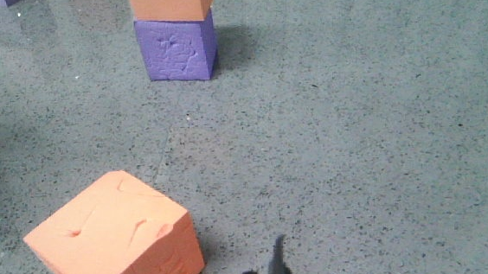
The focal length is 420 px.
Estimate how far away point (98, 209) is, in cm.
23.1
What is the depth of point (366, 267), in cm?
26.4
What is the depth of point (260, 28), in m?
0.463
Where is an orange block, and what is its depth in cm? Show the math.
Location: (151, 3)
Endpoints: (131, 4), (210, 4)
Apparent size = 210 - 131 = 79 px
Actual size ≈ 6.6 cm
Distance = focal length × actual size / apparent size = 420 × 6.6 / 79 = 35.1 cm
